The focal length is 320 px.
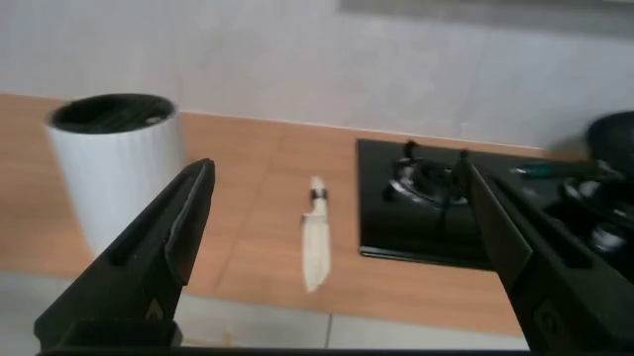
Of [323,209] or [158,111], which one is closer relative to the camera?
[158,111]

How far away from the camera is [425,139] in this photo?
2.993ft

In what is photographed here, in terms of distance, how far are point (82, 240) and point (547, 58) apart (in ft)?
3.439

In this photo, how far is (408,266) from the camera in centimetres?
49.9

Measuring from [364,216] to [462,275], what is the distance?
18.2 cm

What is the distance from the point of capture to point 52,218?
0.513 m

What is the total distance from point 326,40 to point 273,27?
0.436 feet

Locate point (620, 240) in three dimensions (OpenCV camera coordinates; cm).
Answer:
(49.7, 10.6, 52.4)

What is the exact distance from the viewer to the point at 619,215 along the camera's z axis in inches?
21.77

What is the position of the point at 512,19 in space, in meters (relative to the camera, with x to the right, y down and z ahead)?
(0.463, -0.368, 0.754)

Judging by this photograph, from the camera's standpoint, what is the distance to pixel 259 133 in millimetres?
812

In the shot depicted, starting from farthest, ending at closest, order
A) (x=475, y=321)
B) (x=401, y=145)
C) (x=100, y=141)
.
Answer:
(x=401, y=145)
(x=475, y=321)
(x=100, y=141)

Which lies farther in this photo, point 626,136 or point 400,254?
point 626,136

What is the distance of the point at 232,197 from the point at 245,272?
17.4 centimetres

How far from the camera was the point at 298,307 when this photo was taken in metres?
0.438

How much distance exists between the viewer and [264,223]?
1.792 ft

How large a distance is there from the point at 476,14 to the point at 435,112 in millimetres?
251

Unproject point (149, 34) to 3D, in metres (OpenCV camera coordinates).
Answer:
(-0.428, -0.368, 0.835)

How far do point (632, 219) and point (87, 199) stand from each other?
2.680ft

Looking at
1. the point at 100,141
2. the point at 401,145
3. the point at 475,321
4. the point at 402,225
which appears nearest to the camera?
the point at 100,141

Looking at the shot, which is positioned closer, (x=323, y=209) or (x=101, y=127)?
(x=101, y=127)

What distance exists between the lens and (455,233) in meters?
0.565

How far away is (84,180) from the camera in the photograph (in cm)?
36.9
